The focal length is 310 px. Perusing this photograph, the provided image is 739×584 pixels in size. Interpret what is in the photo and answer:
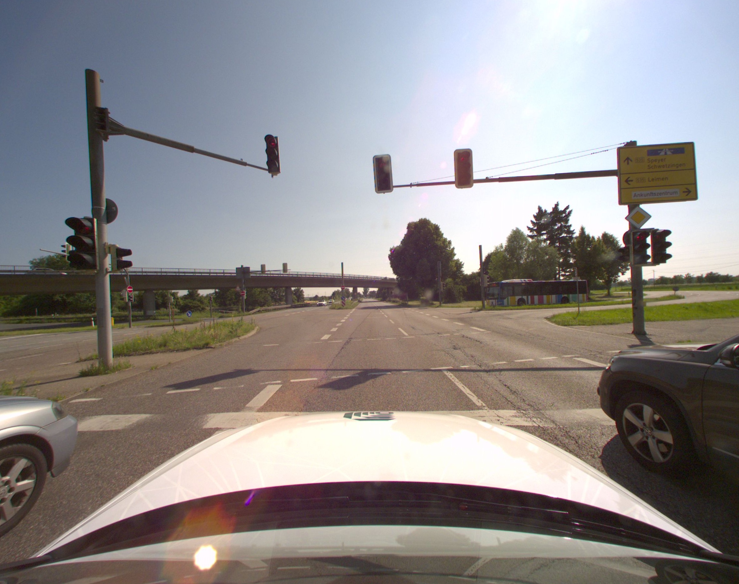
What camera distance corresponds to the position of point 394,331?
13.4 m

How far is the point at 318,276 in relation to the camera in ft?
242

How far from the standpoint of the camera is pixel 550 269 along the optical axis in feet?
151

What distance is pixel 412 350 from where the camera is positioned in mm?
8782

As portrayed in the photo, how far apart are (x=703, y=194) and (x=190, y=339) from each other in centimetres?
1793

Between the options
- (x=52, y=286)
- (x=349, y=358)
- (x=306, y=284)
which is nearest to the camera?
(x=349, y=358)

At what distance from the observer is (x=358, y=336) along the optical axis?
39.2 feet

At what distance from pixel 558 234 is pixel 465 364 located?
65.2 meters

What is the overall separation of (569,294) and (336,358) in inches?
1407

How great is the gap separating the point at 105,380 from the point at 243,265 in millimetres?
37862

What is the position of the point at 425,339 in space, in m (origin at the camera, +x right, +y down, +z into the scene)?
(1.98, 1.66, 10.93)

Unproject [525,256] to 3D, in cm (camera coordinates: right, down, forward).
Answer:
(2277, -506, 4524)

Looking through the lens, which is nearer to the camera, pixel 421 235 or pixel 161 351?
pixel 161 351

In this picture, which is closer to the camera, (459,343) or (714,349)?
(714,349)

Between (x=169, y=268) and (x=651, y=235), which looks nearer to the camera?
(x=651, y=235)

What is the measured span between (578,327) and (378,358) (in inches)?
418

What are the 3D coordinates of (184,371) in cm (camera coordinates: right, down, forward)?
(-408, 171, 663)

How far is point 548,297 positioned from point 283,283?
52.7m

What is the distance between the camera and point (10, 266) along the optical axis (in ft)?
116

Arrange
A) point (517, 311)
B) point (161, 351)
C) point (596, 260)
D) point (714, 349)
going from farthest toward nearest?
point (596, 260)
point (517, 311)
point (161, 351)
point (714, 349)

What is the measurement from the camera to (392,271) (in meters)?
56.8

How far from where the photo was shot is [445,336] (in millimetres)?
11556

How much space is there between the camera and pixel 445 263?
49.7 m
